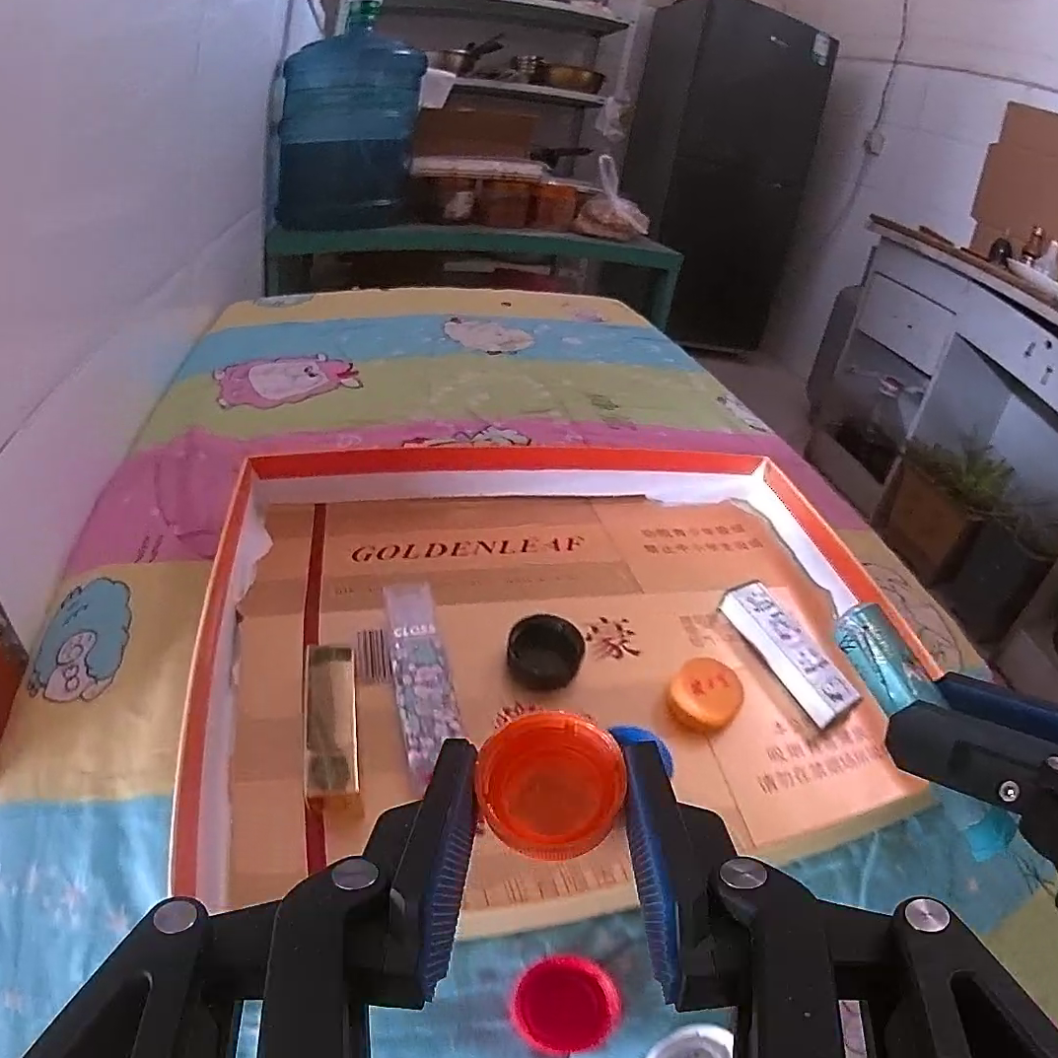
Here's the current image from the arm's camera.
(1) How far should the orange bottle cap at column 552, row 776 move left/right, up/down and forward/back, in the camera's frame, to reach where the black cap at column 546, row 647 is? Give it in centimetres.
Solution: left: 0.3 centimetres / up: 1.8 centimetres / forward: 11.8 centimetres
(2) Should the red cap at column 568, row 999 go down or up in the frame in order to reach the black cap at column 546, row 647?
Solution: up
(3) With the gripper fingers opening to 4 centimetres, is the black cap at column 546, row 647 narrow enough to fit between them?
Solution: yes
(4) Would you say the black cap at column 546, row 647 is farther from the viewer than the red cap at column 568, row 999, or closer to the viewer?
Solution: farther
